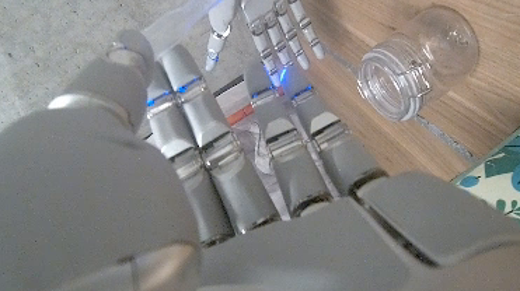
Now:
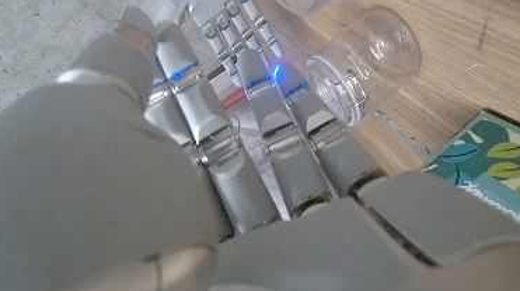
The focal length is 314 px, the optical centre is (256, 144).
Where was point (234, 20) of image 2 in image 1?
[281, 19]
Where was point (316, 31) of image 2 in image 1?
[357, 36]
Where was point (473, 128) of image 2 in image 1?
out of view
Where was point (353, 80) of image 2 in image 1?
[418, 70]
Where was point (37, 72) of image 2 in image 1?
[67, 67]
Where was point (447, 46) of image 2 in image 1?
[512, 42]
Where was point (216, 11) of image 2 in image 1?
[265, 9]
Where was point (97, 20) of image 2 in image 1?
[129, 21]
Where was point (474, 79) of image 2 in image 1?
out of view
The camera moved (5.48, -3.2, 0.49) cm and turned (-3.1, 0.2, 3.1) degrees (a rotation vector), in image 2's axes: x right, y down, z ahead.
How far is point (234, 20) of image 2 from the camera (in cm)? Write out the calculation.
Match in image 1: (281, 19)
Lens distortion: small, but non-square pixels can throw off triangulation
Estimated depth ~ 43.0 cm
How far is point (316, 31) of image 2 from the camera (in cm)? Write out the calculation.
Match in image 1: (357, 36)
Lens distortion: small, but non-square pixels can throw off triangulation
Estimated depth ~ 46.7 cm
